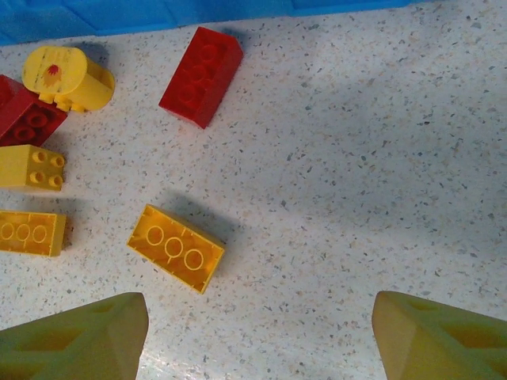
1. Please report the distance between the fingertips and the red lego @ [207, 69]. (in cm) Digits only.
17.5
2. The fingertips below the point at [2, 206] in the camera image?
Yep.
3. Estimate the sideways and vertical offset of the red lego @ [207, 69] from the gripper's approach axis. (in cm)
3.5 left / 5.4 up
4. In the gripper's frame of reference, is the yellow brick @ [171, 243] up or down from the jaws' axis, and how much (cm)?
4.7 down
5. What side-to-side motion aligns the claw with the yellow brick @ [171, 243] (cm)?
5.6 left
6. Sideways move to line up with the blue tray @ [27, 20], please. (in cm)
17.0 left
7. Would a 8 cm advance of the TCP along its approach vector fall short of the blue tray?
Yep.
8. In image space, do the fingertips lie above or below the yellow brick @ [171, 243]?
Below.
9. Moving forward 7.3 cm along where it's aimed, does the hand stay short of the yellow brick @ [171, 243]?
Yep.
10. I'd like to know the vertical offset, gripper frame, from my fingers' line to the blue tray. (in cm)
8.6 up
